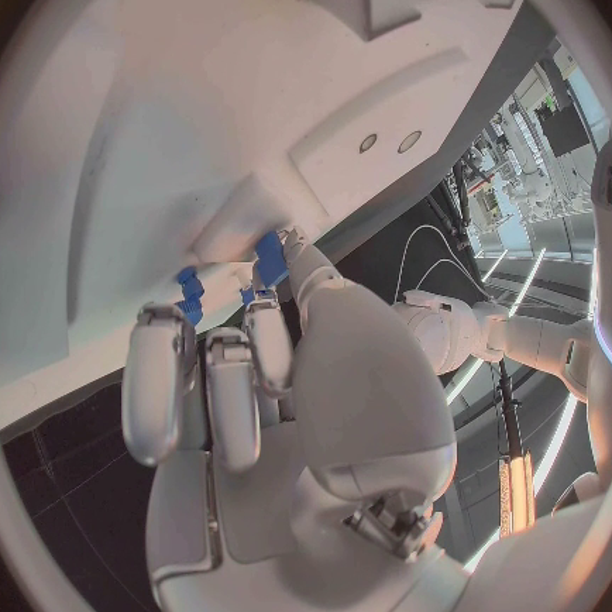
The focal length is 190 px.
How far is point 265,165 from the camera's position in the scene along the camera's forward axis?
78 millimetres

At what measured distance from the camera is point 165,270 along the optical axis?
0.091 meters

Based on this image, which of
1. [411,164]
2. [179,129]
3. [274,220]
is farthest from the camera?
[411,164]

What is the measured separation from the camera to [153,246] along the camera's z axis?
0.229 ft

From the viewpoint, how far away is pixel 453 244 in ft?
1.877

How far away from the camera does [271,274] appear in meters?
0.115

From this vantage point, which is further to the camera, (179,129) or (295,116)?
(295,116)

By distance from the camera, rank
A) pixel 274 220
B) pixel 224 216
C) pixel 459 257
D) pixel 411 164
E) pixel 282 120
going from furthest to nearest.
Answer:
pixel 459 257, pixel 411 164, pixel 274 220, pixel 224 216, pixel 282 120

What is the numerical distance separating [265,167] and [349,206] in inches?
5.10

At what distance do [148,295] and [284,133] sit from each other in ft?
0.354

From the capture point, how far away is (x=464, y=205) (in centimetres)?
48.9

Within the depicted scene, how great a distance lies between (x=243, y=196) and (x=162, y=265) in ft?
0.177

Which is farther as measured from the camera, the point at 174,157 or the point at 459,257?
the point at 459,257

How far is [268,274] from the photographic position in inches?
4.58

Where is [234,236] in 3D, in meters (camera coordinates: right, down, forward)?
(-0.041, -0.032, 0.102)

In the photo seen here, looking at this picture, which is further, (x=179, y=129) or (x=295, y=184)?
(x=295, y=184)

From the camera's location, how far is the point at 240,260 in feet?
0.433

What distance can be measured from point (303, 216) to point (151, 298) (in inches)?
4.74

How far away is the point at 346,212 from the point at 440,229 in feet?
2.050

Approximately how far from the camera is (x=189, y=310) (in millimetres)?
108

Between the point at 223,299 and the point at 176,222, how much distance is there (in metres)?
0.150

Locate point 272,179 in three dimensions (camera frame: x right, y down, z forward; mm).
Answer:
(-17, -52, 90)

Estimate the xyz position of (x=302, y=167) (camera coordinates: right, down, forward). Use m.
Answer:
(-0.002, -0.055, 0.085)
